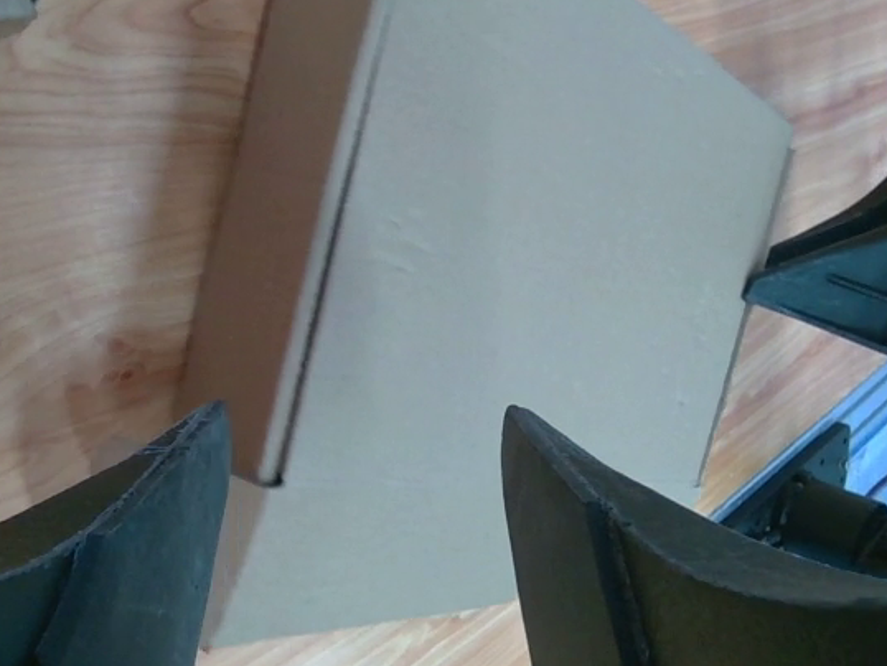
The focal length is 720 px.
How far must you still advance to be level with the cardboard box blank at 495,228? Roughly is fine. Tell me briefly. 94 mm in the pointing direction.
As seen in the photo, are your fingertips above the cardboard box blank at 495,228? No.
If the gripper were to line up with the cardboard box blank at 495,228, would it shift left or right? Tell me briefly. Right, judging by the image.
